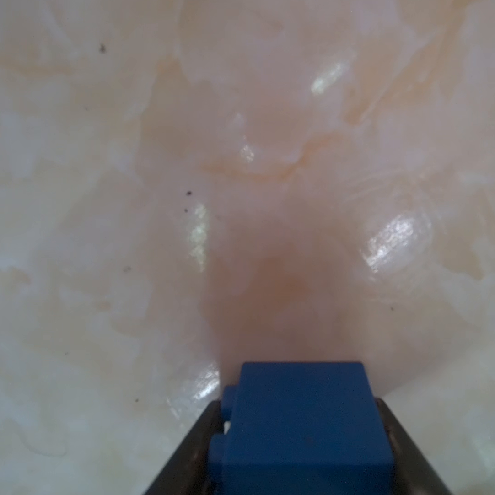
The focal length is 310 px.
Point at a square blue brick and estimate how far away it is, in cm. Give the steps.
Location: (300, 458)
Endpoints: (212, 445), (389, 445)
Size in pixels = 389 - 212 = 177 px
Physical size ~ 4.2 cm
Depth = focal length * physical size / size in pixels = 310 * 4.2 / 177 = 7.4 cm
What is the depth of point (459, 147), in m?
0.08
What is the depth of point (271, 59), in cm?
7.2
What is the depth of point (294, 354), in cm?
9.6
